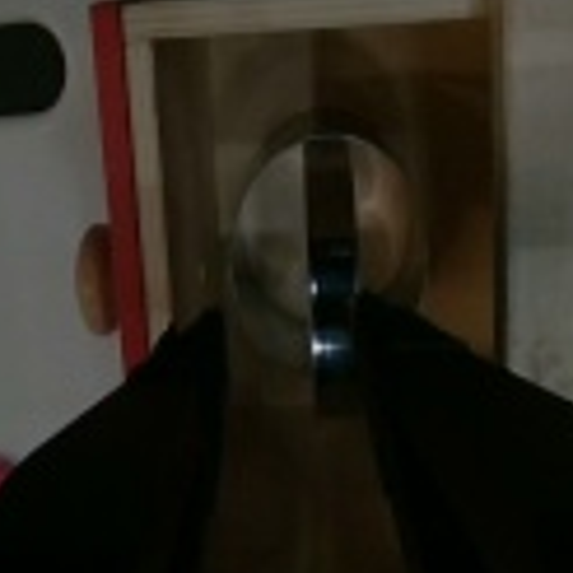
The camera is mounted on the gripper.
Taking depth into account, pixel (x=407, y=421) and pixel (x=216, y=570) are 9cm apart.
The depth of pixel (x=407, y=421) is 11cm.
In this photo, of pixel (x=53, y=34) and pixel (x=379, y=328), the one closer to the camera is pixel (x=379, y=328).
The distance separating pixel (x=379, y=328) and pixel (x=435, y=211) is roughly 11cm.
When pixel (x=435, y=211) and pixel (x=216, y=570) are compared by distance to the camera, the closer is pixel (x=216, y=570).
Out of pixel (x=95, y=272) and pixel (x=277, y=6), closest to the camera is pixel (x=277, y=6).
